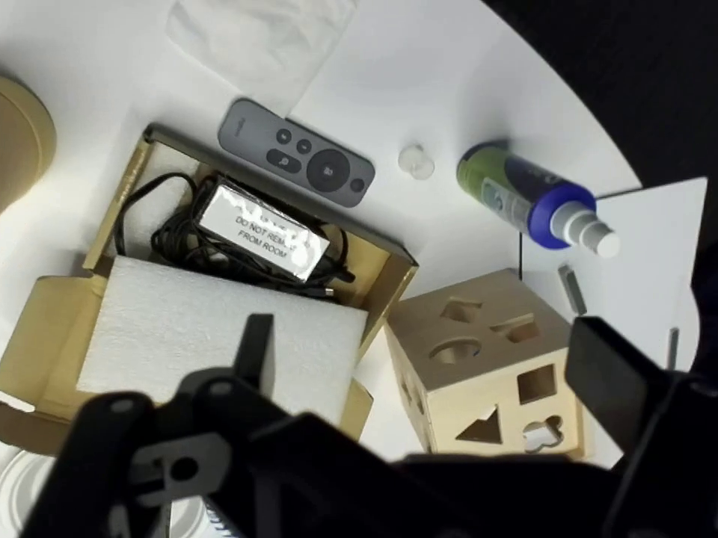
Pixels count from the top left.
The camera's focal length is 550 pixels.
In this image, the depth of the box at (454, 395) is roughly 46 cm.
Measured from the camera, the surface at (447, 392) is 45 cm away.
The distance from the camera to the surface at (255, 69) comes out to 44 cm.
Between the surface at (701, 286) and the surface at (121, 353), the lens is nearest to the surface at (121, 353).
